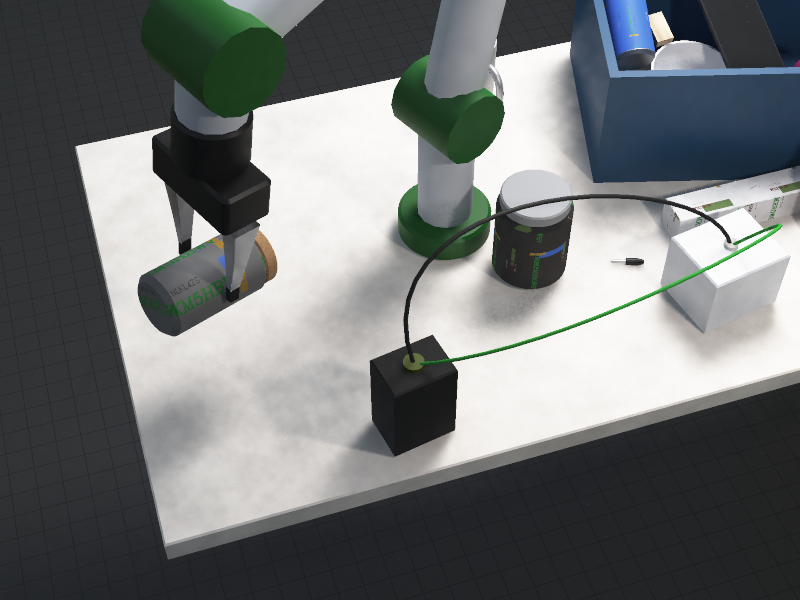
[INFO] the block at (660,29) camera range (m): 1.60
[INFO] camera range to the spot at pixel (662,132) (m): 1.51
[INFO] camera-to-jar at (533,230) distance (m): 1.38
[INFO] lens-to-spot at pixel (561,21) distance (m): 3.00
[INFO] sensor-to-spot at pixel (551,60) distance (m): 1.73
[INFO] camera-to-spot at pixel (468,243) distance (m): 1.47
